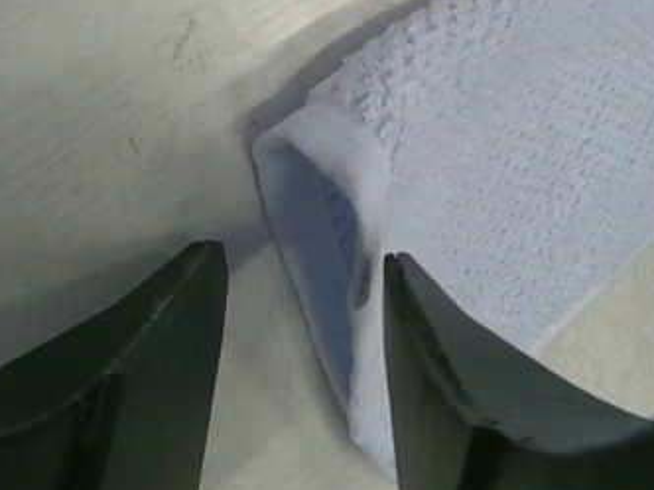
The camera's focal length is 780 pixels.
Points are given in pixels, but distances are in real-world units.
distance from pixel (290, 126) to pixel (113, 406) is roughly 79 mm
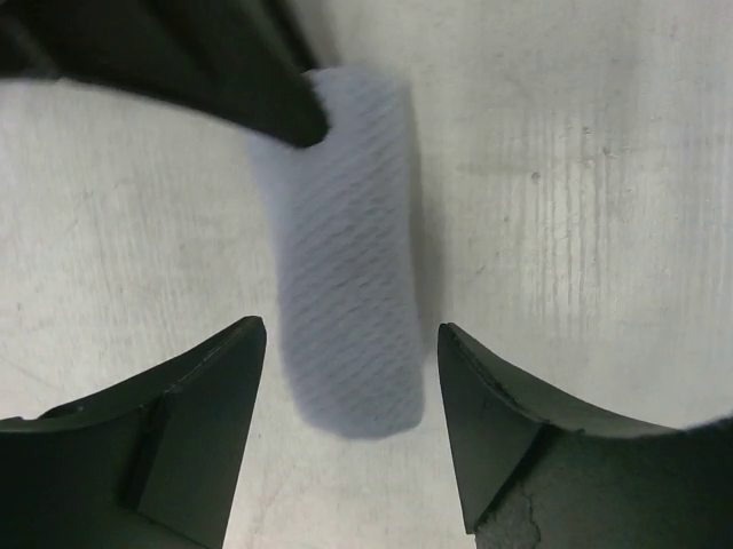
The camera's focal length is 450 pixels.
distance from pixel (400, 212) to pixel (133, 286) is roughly 152 mm
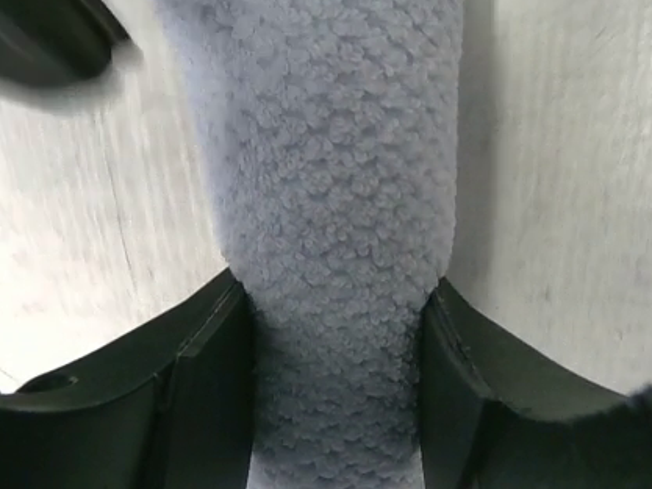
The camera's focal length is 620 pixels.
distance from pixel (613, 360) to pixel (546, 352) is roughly 17 mm
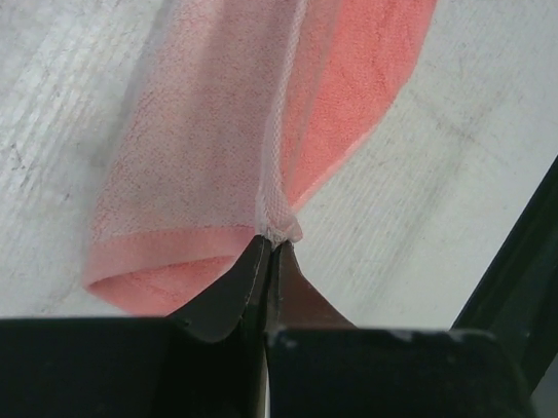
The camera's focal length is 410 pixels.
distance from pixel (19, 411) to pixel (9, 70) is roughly 178 mm
